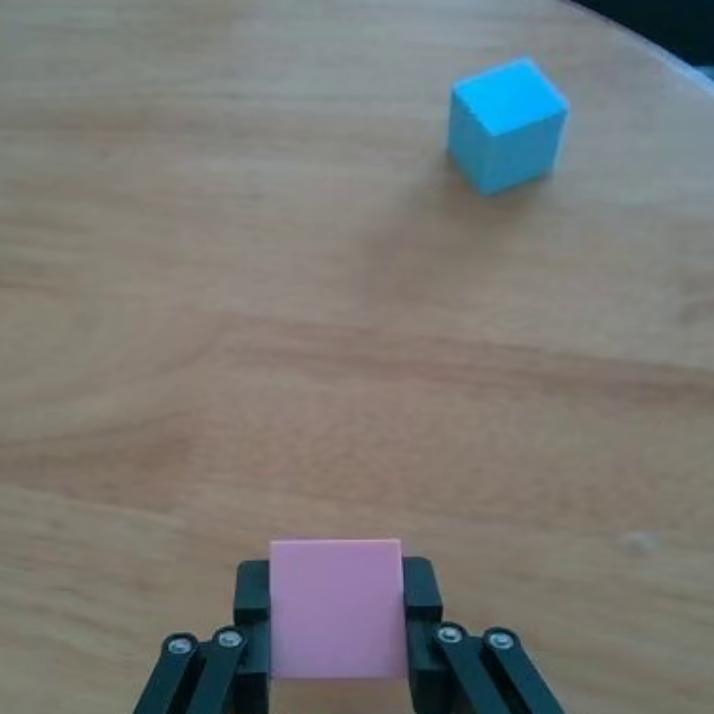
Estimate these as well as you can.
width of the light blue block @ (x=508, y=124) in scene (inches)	1.8
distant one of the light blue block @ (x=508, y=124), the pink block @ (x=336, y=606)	light blue block
